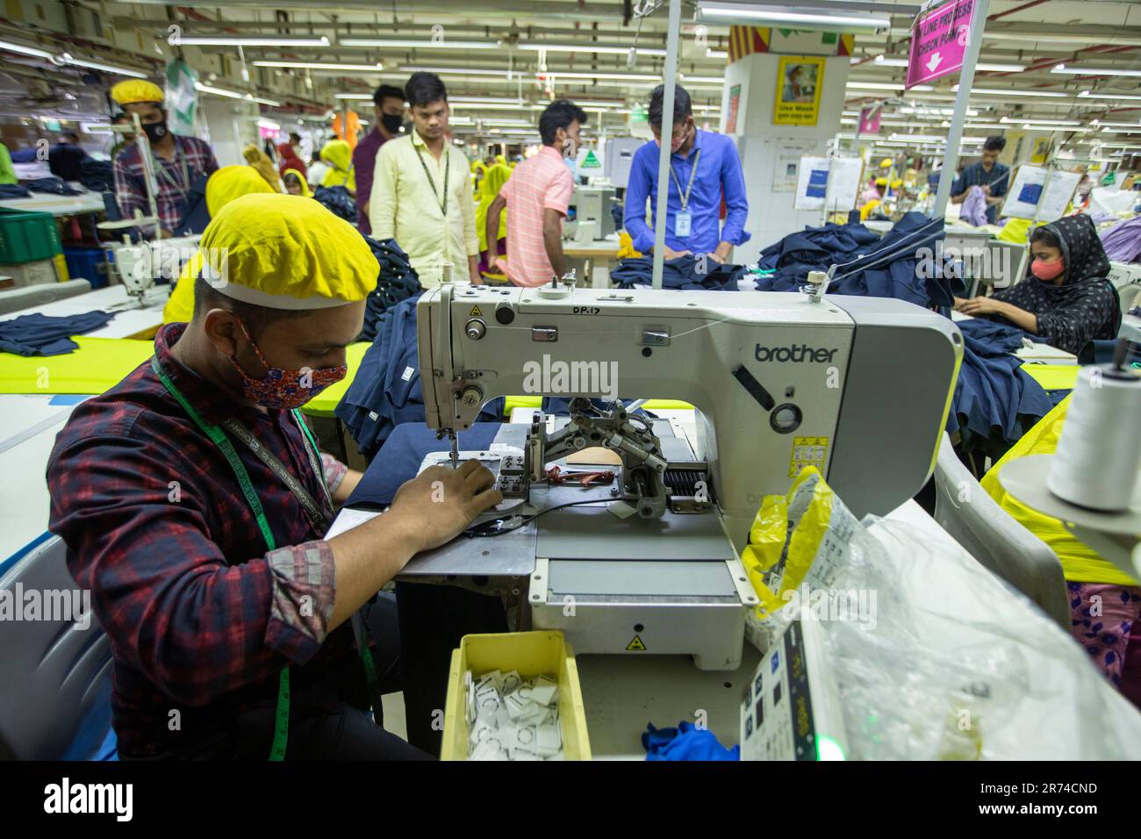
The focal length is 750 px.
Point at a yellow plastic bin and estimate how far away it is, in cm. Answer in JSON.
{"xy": [528, 667], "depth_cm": 105.6}
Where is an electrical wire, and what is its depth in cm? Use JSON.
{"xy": [525, 519], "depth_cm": 125.1}
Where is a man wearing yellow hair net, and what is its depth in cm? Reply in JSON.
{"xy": [244, 509], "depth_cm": 109.0}
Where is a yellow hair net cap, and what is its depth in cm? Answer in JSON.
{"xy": [285, 254], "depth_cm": 100.3}
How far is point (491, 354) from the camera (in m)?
1.24
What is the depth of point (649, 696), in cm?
108.4
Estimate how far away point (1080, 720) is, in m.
0.65
